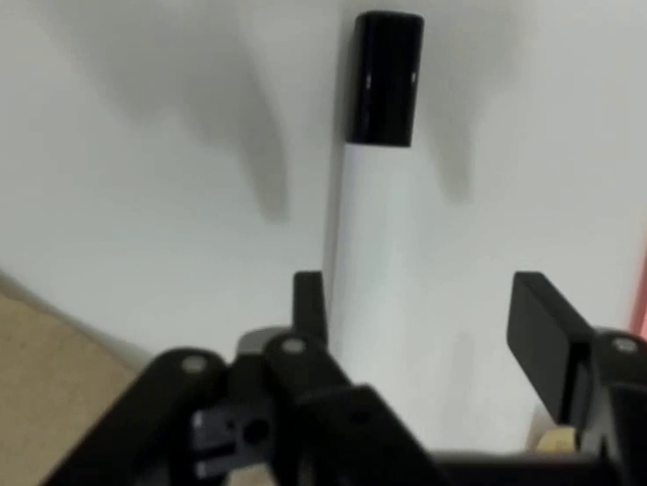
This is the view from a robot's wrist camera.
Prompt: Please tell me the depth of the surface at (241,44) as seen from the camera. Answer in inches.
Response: Relative to the camera, the surface at (241,44) sits at a depth of 6.8 in.

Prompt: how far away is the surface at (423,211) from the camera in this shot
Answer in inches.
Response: The distance between the lens and the surface at (423,211) is 7.5 in.

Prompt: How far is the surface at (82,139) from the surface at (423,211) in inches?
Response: The distance from the surface at (82,139) to the surface at (423,211) is 3.9 in.

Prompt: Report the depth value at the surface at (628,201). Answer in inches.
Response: The camera sees the surface at (628,201) at a depth of 7.8 in.

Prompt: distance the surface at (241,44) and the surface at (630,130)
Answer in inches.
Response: Measured in 3D, the distance from the surface at (241,44) to the surface at (630,130) is 4.6 in.

